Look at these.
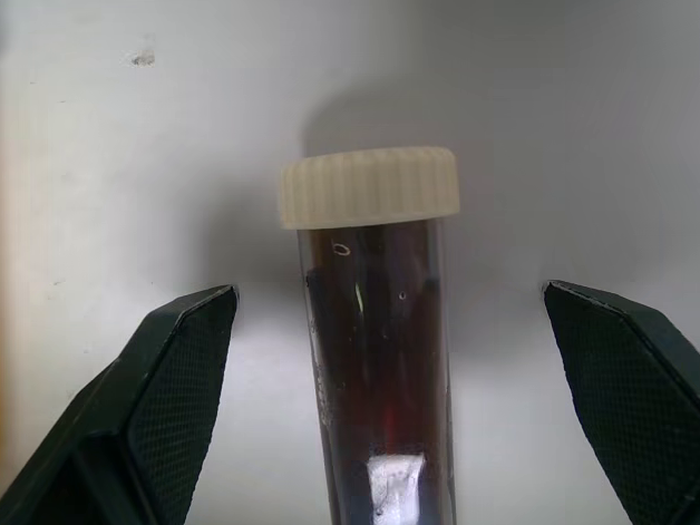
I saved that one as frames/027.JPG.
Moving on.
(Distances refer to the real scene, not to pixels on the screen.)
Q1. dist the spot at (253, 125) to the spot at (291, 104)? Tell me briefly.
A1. Somewhere around 1.0 cm.

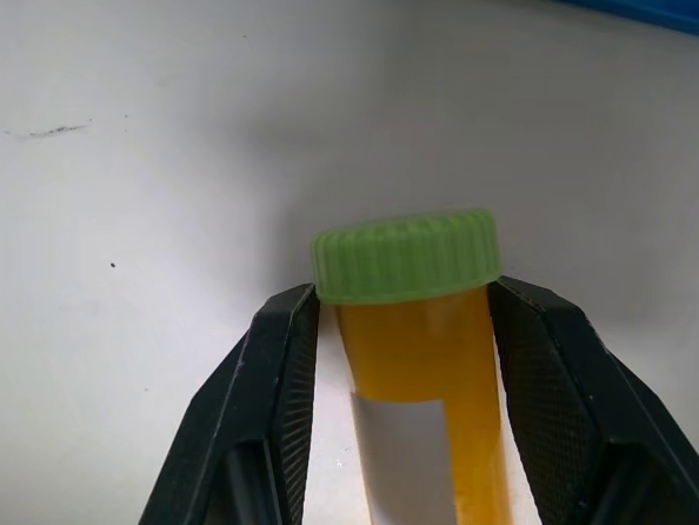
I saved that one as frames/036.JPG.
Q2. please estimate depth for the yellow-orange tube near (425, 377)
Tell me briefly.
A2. Roughly 8.6 cm from the viewpoint.

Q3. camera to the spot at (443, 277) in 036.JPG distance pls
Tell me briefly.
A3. That's 8.0 cm.

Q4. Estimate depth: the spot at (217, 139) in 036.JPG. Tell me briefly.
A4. About 10.0 cm from the camera.

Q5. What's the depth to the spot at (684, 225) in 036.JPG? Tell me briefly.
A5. Roughly 10.0 cm from the viewpoint.

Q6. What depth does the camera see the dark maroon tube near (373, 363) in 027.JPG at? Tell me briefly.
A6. It's about 8.2 cm away.

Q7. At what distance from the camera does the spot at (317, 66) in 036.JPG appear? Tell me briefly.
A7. The spot at (317, 66) in 036.JPG sits about 9.6 cm away.

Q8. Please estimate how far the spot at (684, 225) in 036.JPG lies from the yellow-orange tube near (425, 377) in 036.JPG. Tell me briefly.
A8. Close to 6.8 cm.

